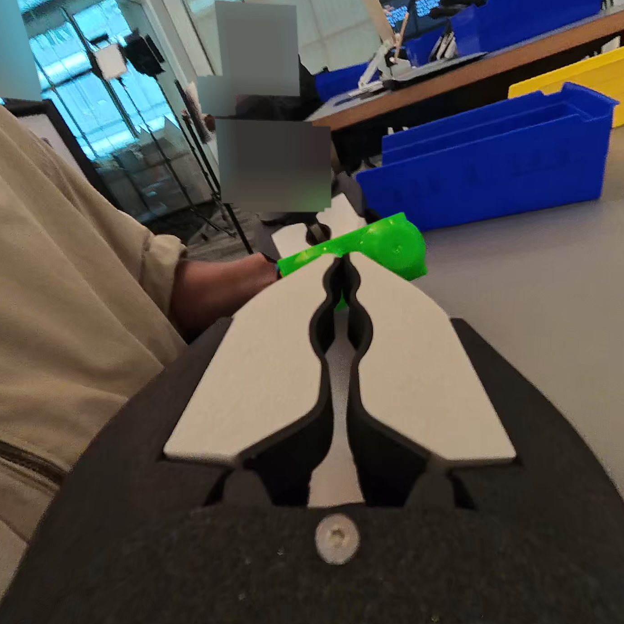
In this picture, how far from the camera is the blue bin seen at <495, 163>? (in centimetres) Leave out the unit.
39.1
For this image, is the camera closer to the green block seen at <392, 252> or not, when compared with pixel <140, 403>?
no
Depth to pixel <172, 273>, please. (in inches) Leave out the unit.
17.4
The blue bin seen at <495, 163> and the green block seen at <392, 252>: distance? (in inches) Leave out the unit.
12.8
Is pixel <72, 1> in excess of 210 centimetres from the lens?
yes
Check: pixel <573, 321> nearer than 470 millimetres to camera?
yes
